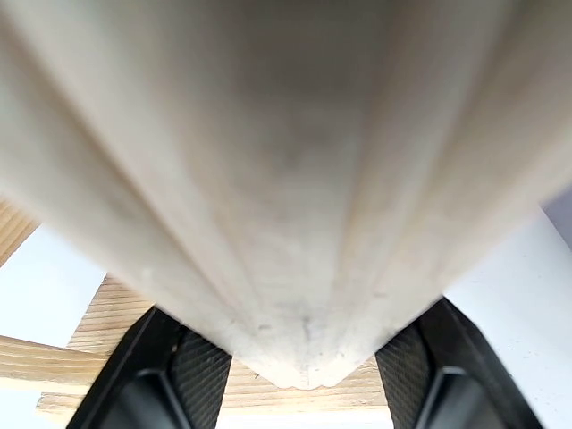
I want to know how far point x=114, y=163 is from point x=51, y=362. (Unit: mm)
143 mm
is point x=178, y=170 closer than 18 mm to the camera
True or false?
False
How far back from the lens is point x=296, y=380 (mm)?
91 mm
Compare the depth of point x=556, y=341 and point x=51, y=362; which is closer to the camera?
Point x=51, y=362
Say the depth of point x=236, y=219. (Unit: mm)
46 mm
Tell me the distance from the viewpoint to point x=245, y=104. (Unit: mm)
36 mm
